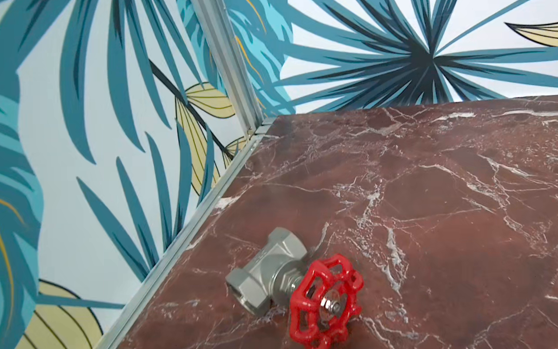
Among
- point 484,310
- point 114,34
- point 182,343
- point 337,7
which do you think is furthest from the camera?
point 337,7

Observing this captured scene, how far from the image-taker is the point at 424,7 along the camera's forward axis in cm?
38.9

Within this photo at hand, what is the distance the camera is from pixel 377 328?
20.2 cm

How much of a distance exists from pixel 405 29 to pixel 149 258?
44.4 centimetres

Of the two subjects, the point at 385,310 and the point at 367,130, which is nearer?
the point at 385,310

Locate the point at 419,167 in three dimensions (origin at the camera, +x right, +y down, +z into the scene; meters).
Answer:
(0.161, -0.008, 0.323)

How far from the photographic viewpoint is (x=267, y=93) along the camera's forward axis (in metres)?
0.544

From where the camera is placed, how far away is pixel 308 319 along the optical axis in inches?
7.07

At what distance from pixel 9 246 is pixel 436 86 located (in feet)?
1.676

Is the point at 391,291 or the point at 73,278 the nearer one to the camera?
the point at 391,291

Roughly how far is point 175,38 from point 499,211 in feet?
1.440

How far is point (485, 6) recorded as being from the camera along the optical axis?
1.181 feet

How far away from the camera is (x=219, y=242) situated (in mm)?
331

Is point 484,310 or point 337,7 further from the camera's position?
point 337,7

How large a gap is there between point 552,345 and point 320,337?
149 mm

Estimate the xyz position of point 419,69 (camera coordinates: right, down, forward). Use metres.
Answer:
(0.208, -0.145, 0.428)

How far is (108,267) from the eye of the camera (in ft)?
1.168

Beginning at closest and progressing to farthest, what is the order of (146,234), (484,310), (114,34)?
(484,310) → (114,34) → (146,234)

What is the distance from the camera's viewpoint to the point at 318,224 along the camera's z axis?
304 mm

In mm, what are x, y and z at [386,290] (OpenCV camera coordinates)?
(86, 87, 223)

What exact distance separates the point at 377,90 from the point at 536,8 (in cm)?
21.6

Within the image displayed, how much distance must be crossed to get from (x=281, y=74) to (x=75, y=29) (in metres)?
0.268

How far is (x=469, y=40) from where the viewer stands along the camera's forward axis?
38.4cm
